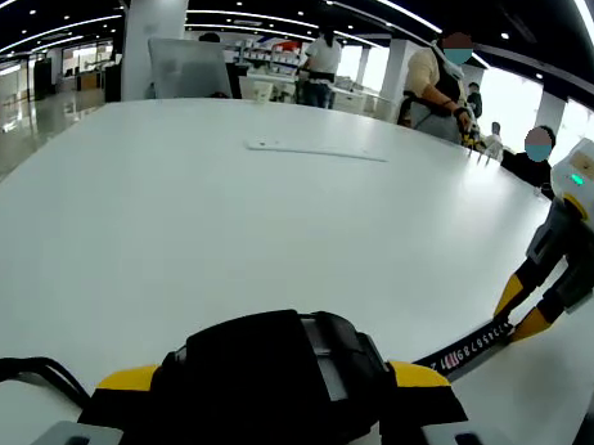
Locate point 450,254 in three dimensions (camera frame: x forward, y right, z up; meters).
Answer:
(0.297, 0.190, -0.035)

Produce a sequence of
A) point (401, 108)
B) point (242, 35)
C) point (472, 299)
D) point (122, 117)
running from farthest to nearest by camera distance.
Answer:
point (242, 35) > point (401, 108) > point (122, 117) > point (472, 299)

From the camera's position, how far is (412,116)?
4.320 feet

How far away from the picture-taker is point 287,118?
742 mm

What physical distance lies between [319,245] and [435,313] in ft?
0.414

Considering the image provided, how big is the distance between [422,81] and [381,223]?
134.4 cm

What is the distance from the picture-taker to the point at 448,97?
130.1 cm

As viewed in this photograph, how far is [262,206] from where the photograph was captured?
0.985 feet

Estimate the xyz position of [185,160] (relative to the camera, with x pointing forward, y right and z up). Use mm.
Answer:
(377, -165, 96)

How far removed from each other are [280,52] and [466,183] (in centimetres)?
591.3

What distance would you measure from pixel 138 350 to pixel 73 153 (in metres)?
0.431

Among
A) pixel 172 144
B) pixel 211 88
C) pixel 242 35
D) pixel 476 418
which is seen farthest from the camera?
pixel 242 35

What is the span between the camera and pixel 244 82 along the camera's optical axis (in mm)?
2698

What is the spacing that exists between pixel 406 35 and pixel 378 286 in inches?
248.82

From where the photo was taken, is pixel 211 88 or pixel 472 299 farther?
pixel 211 88

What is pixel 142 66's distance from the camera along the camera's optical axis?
3.611m

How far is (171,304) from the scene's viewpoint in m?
0.168

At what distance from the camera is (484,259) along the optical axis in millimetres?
306

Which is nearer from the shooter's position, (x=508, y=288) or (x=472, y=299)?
(x=508, y=288)

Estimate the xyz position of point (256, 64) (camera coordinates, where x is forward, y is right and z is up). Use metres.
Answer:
(4.892, -0.778, 3.253)

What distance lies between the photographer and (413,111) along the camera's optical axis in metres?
1.312

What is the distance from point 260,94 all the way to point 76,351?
3.076ft

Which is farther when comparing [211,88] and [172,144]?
[211,88]
